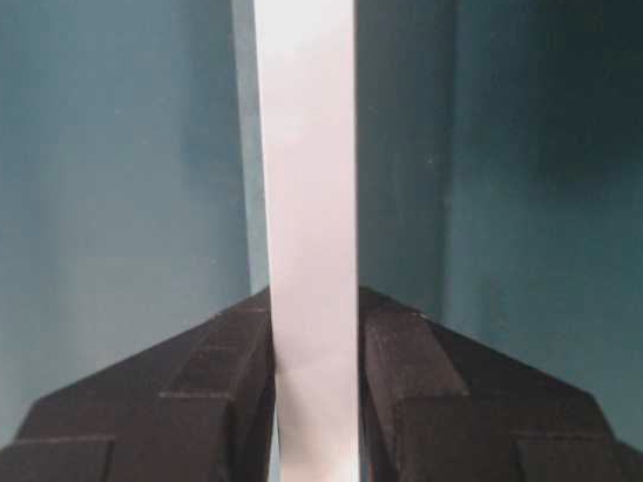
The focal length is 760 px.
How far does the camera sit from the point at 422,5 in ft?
0.59

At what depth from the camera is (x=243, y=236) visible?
0.661 ft

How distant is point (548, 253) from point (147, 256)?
10.7 centimetres

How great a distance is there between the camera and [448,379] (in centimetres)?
9.4

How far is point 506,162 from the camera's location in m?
0.19

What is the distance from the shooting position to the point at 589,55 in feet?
0.60

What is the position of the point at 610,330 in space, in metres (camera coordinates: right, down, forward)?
(0.079, 0.024, 0.208)

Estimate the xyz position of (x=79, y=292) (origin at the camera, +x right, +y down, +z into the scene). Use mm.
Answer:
(-66, 14, 209)

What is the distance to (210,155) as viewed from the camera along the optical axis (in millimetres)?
194

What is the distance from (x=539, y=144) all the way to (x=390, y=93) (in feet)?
0.13

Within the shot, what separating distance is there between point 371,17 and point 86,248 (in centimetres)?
9.5

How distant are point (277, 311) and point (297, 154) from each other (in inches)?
1.05

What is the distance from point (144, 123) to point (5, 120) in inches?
1.39

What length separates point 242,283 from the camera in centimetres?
20.6

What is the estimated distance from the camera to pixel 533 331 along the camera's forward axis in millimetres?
208

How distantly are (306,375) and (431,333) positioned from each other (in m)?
0.03

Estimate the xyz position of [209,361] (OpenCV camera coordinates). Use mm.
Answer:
(-15, 16, 99)

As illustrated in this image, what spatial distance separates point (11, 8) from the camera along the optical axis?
0.601 feet
